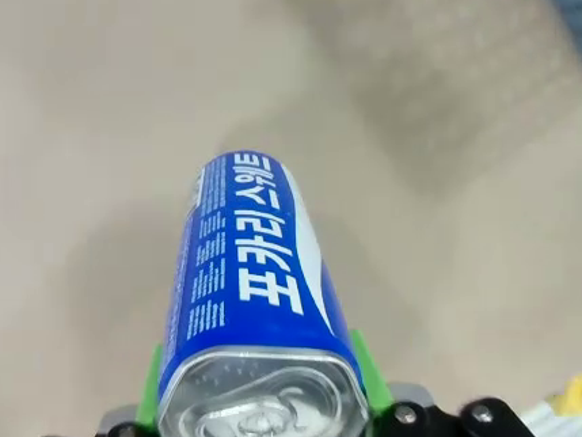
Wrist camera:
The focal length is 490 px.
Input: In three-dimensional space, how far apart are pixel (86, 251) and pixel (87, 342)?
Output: 2.6 inches
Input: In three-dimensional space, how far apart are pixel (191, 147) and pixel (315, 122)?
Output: 2.8 inches
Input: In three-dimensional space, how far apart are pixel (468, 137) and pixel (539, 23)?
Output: 3.5 inches
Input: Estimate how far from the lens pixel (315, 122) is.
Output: 10.8 inches
